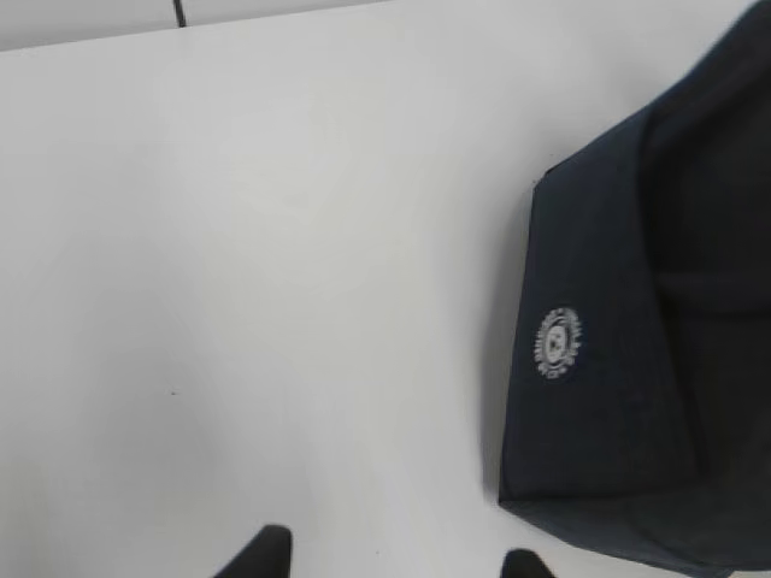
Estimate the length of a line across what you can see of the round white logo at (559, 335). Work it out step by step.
Real size ≈ 3.2 cm
Edges: (545, 377), (568, 309)
Size in pixels = √((568 − 545)² + (377 − 309)²) = 72 px
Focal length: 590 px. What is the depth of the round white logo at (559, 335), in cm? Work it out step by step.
Depth = focal length × real size / size in pixels = 590 × 3.2 / 72 = 26.2 cm
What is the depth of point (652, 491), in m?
0.198
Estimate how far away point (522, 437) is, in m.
0.271
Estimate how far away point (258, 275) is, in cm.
35.0
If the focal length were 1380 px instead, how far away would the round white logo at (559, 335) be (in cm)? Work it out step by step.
Depth = focal length × real size / size in pixels = 1380 × 3.2 / 72 = 61.3 cm
